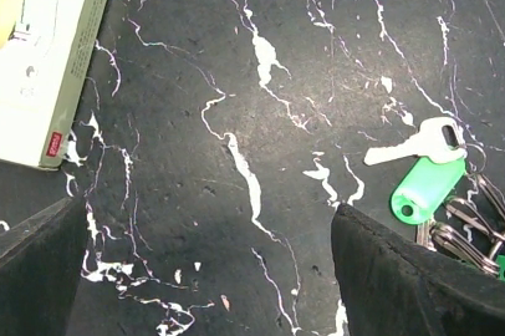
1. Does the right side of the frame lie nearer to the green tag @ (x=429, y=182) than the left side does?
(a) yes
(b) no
(a) yes
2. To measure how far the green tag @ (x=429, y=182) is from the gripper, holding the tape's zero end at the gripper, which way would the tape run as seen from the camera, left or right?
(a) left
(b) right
(b) right
